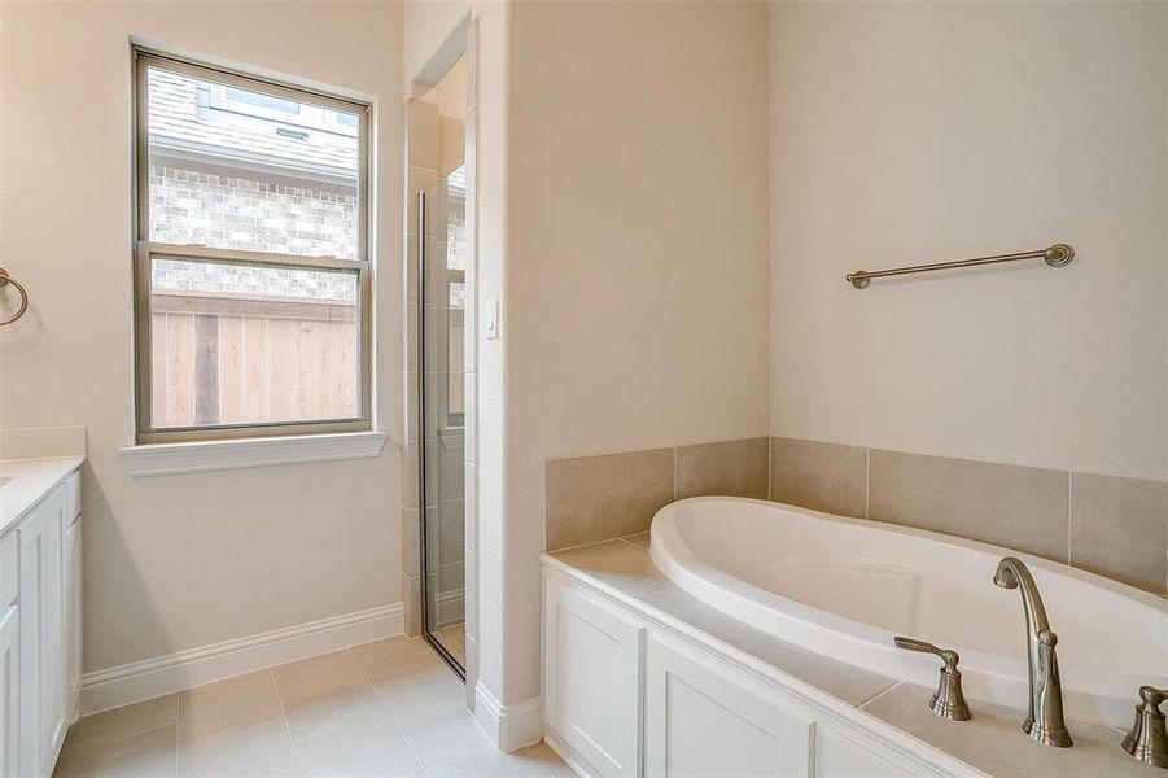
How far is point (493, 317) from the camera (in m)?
1.753
